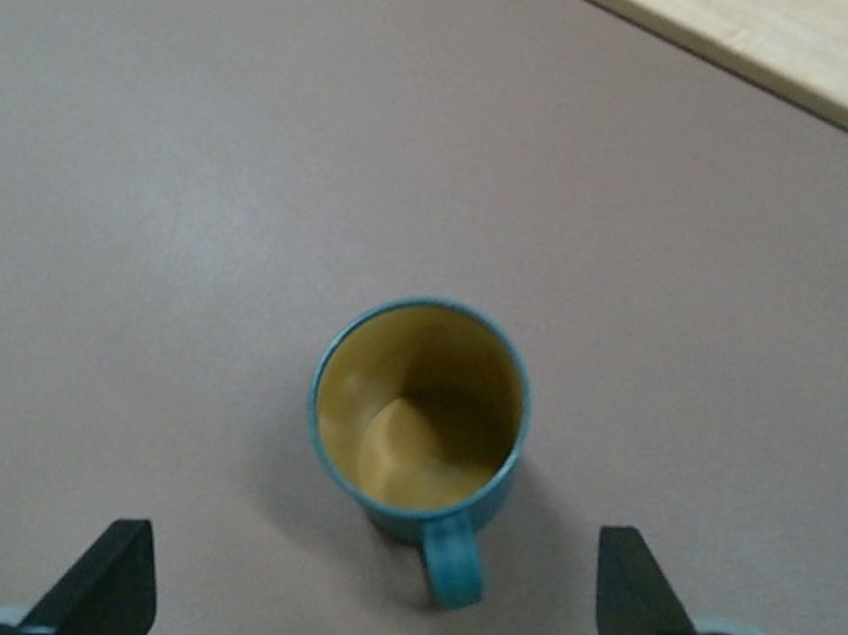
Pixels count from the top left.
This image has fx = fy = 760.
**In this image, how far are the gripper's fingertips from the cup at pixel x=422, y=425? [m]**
0.204

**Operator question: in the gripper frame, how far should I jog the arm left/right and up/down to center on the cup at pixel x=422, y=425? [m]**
right by 0.008, then down by 0.026

